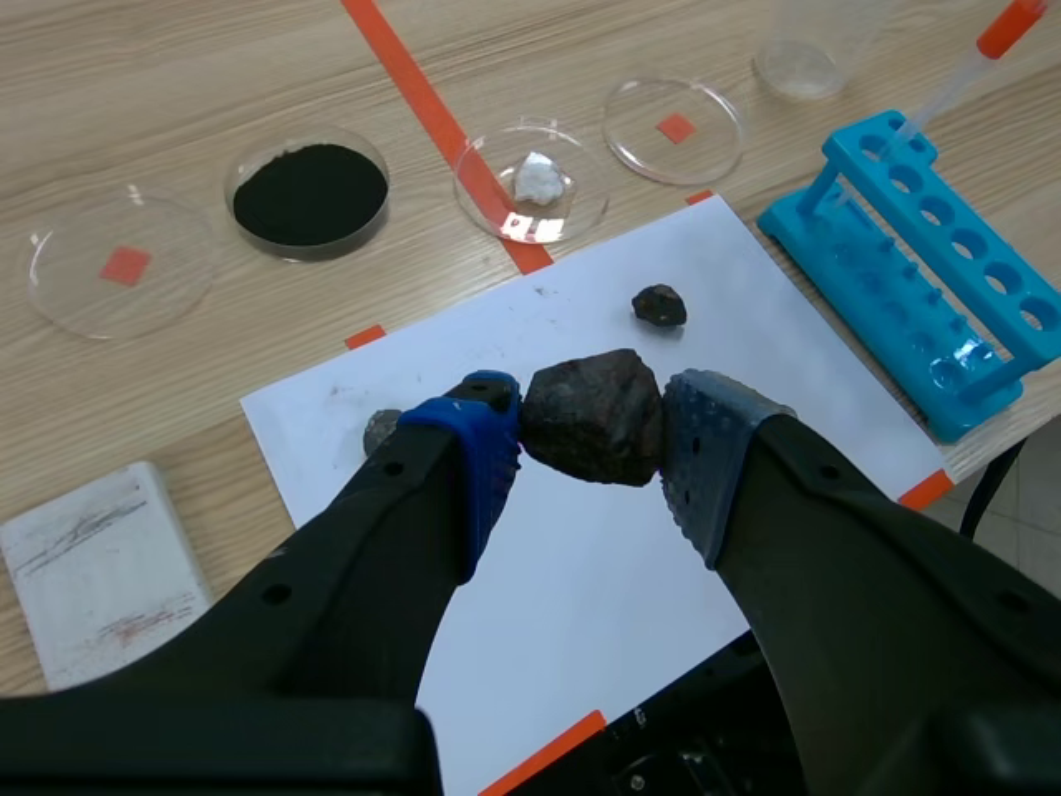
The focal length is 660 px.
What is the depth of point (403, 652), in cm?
9.9
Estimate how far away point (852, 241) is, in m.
0.371
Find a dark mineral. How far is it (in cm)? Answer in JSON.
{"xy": [591, 415], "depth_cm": 13.0}
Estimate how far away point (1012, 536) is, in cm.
100.4
